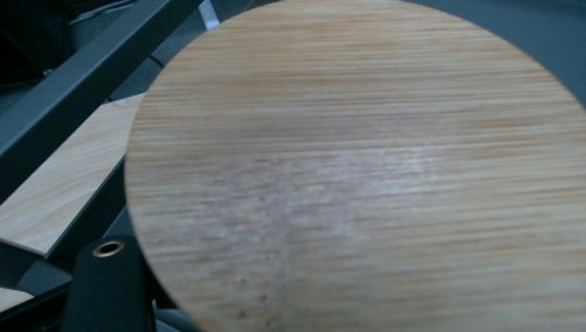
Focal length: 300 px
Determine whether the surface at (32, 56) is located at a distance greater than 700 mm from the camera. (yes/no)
Yes
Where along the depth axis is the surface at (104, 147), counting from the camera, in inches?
12.4 in
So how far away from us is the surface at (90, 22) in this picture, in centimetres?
163.0 cm
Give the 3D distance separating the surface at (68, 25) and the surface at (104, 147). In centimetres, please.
176.6 cm
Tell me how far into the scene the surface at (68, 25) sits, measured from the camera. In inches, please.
62.2 in
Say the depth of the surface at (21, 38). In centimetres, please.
126.3 cm
